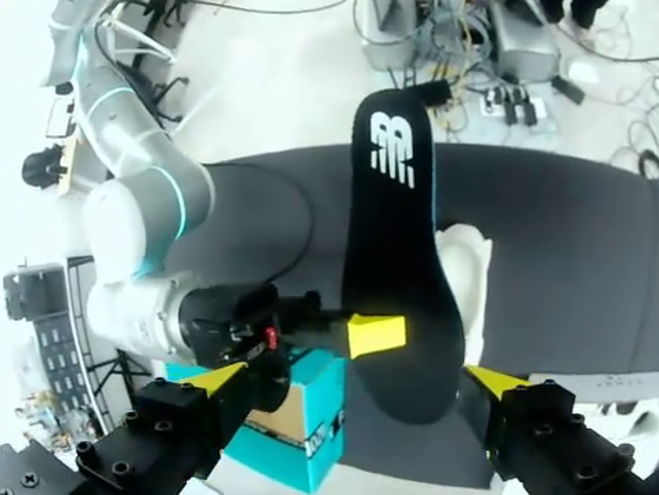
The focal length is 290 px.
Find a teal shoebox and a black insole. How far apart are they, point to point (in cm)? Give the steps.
Teal shoebox: pixel (293, 444), depth ≈ 59.2 cm
Black insole: pixel (394, 275), depth ≈ 19.7 cm
Offset in the image plane ≈ 47.1 cm
Depth offset = 59.2 - 19.7 = 39.5 cm
Distance = √(offset in the image plane² + depth offset²) = √(47.1² + 39.5²) = 61.5 cm
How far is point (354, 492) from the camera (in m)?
1.478
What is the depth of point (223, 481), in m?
1.997
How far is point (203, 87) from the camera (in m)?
1.621
